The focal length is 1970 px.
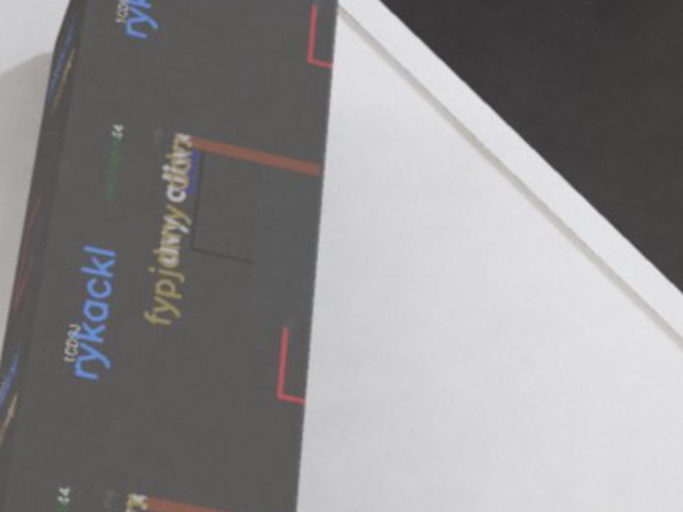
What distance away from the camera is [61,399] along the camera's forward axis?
0.301 meters

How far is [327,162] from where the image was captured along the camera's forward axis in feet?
1.261

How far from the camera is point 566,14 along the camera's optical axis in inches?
77.04

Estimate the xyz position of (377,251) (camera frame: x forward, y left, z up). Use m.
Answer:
(0.378, -0.007, 0.001)

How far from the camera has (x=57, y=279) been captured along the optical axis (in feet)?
1.016

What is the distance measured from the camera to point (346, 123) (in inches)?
15.36

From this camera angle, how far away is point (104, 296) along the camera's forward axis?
31.1 cm

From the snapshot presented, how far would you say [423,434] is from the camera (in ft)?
1.192

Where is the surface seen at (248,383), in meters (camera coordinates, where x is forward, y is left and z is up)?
(0.312, 0.015, -0.020)

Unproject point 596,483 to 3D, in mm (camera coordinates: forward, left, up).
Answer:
(370, -47, -42)

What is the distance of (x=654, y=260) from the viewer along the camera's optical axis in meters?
1.849

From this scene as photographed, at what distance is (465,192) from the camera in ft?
1.284
